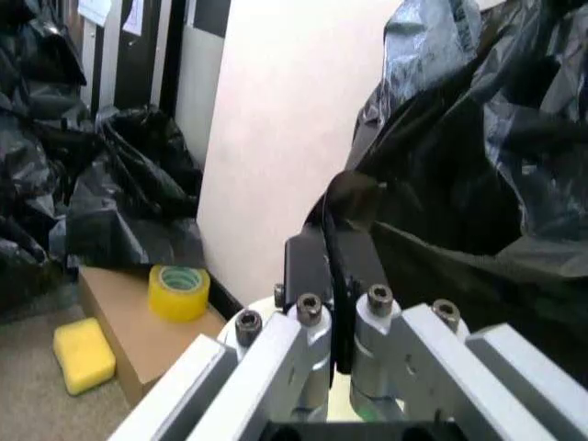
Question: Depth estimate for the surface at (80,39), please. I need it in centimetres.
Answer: roughly 87.7 centimetres

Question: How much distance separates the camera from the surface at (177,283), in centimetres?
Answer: roughly 64.3 centimetres

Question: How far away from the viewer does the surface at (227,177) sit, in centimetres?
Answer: roughly 71.9 centimetres

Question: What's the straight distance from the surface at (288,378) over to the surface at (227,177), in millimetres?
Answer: roughly 670 millimetres

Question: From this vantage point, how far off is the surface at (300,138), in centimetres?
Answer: roughly 58.4 centimetres

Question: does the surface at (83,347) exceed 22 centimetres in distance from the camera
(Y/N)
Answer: Y

